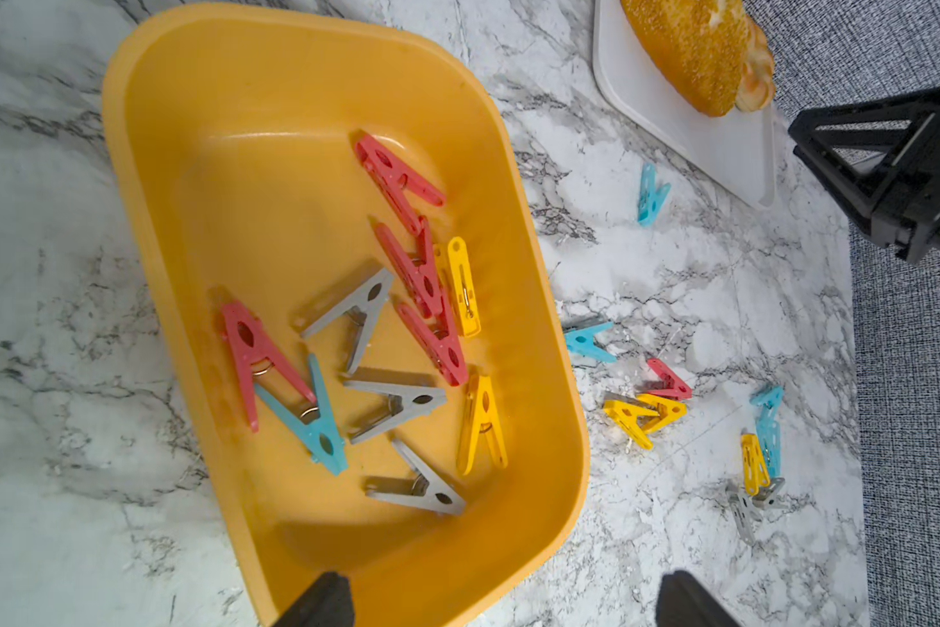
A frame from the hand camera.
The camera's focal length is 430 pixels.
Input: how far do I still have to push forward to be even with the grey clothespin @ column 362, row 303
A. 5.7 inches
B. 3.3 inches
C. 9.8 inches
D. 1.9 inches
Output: A. 5.7 inches
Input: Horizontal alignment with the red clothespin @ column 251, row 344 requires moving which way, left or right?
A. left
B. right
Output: A. left
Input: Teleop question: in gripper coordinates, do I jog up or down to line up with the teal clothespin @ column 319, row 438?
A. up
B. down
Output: B. down
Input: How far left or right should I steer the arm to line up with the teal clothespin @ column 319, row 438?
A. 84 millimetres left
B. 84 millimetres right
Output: A. 84 millimetres left
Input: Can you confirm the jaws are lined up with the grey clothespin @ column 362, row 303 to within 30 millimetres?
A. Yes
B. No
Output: B. No
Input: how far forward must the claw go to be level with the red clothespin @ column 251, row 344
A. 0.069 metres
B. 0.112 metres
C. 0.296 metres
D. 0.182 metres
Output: B. 0.112 metres
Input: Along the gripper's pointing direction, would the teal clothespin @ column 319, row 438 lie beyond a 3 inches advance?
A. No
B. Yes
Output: B. Yes
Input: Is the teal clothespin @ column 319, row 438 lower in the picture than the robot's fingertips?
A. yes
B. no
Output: B. no
